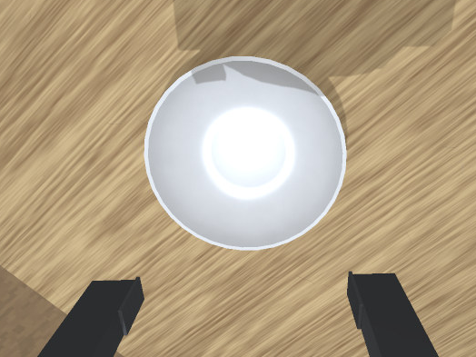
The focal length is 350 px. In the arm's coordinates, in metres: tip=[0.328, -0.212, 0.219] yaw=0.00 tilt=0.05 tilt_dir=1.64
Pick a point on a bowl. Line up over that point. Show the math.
Bowl: pixel (245, 153)
Going straight down, the gripper lands at: (261, 144)
Error right in the picture ≈ -0.014 m
Error up in the picture ≈ -0.007 m
Picture right, in the arm's axes = (cos(yaw), sin(yaw)) = (cos(0.00), sin(0.00)) = (1.000, 0.000)
Picture up, in the arm's axes = (-sin(yaw), cos(yaw)) = (0.000, 1.000)
Move = error right × picture right + error up × picture up = -0.014 × (1.000, 0.000) + (-0.007) × (0.000, 1.000) = (-0.014, -0.007) m
Target = tip + move = (0.328, -0.212) + (-0.014, -0.007) = (0.314, -0.219) m
Length of the move = √((-0.014)² + (-0.007)²) = 0.016 m
Already lined up (within 0.02 m)? 0.016 < 0.02, so yes
